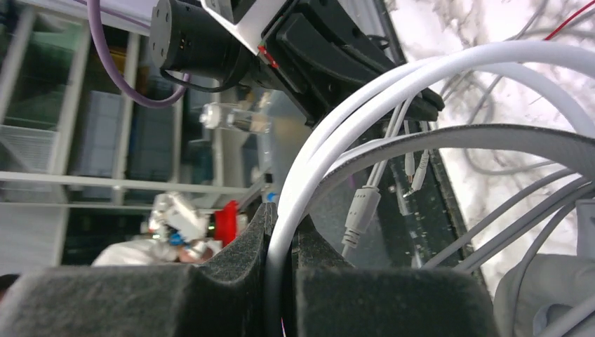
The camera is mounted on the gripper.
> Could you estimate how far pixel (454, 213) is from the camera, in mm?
413 mm
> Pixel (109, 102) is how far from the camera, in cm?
200.1 cm
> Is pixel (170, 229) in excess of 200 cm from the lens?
No
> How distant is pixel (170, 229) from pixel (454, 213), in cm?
97.1 cm
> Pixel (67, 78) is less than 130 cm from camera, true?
No
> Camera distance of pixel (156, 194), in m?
1.996 m
